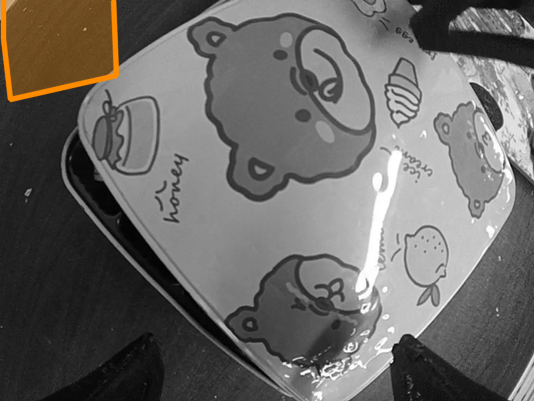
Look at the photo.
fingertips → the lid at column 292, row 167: 7.0 cm
